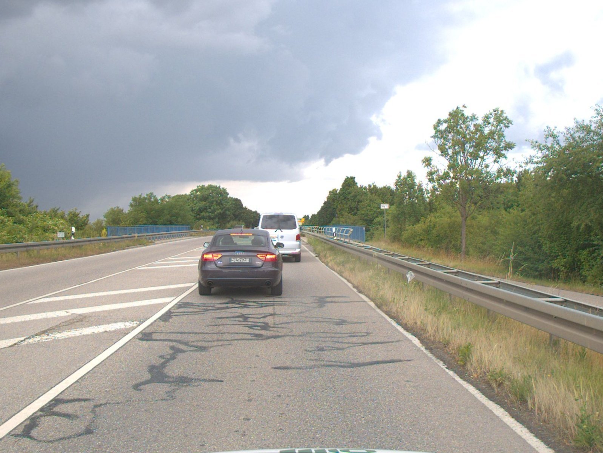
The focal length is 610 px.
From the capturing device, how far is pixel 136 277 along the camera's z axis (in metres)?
17.5

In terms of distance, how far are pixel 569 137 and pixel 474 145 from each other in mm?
11711

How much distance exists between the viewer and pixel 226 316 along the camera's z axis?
10411 millimetres

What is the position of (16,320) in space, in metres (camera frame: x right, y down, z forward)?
(-4.54, 1.42, 9.65)

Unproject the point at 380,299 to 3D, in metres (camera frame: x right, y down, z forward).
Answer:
(1.48, 1.31, 11.47)

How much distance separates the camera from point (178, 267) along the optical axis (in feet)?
72.5

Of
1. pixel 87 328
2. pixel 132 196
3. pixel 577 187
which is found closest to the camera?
pixel 87 328

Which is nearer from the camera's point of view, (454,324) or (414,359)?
(414,359)

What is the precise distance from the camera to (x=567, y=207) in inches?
649

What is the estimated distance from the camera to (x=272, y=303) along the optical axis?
12.1m

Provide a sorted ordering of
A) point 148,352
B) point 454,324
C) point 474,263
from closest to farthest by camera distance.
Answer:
point 148,352 → point 454,324 → point 474,263

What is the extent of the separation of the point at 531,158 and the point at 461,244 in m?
12.8

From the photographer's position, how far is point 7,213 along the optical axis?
31.8 meters

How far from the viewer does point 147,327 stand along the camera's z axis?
9.05 meters

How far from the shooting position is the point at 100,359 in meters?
6.87

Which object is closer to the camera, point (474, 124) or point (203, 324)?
point (203, 324)

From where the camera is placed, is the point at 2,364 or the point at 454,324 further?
the point at 454,324

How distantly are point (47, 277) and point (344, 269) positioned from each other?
8781 millimetres

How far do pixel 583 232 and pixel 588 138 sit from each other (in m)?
3.32

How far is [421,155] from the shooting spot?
89.0ft

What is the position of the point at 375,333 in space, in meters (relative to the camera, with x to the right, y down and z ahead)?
(1.06, 1.46, 8.76)

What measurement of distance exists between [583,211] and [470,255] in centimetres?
1165

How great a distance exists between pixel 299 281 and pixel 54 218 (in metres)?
25.2
